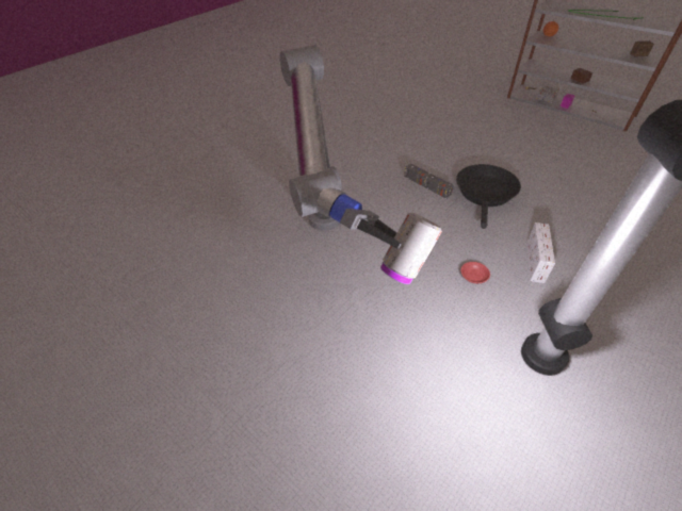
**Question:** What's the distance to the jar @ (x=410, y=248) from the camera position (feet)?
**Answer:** 2.8 ft

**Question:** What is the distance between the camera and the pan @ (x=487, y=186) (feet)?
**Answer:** 5.2 ft

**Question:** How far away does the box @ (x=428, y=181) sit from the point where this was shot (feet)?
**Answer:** 5.1 ft

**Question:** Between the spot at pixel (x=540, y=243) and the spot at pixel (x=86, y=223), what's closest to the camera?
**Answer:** the spot at pixel (x=540, y=243)

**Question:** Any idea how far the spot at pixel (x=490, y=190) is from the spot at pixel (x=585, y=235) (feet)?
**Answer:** 1.2 ft

